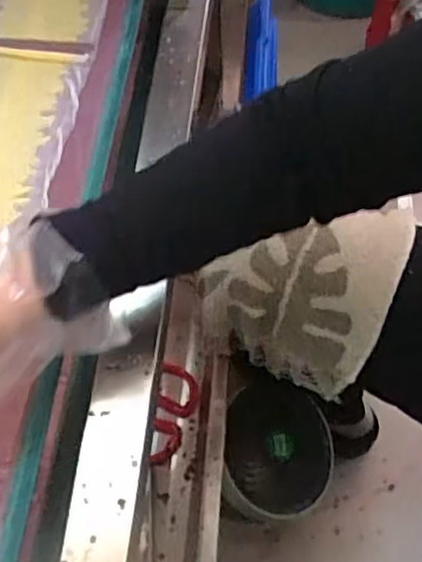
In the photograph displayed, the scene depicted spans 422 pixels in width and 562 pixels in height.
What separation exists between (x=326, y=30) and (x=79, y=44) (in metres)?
0.836

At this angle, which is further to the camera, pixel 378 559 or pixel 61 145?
pixel 378 559

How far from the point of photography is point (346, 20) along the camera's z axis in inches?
48.44

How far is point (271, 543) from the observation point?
33.55 inches

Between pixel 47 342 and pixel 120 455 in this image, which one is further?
pixel 120 455

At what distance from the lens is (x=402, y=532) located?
0.836 meters

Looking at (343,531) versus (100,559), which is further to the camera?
(343,531)

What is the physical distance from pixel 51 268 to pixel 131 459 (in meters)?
0.148

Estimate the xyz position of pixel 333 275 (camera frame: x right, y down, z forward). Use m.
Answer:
(0.096, -0.005, 0.492)

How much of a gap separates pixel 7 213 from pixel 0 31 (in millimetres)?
191

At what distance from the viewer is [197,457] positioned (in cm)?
64.4

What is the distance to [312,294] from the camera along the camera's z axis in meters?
0.495

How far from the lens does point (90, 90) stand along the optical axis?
1.717 feet

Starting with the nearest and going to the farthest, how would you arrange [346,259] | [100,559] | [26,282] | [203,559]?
[26,282] < [100,559] < [346,259] < [203,559]

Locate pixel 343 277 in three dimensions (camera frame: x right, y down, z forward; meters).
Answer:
(0.104, -0.003, 0.492)

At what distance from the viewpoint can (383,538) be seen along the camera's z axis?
83.7 cm

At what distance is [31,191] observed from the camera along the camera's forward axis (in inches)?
19.16

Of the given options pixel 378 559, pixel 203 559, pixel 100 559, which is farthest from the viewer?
pixel 378 559

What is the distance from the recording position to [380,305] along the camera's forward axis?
0.495 m

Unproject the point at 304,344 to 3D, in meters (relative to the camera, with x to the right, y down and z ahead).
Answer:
(0.075, 0.050, 0.511)

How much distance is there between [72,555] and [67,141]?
294 mm

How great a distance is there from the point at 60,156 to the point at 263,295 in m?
0.194

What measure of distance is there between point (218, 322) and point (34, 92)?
245mm
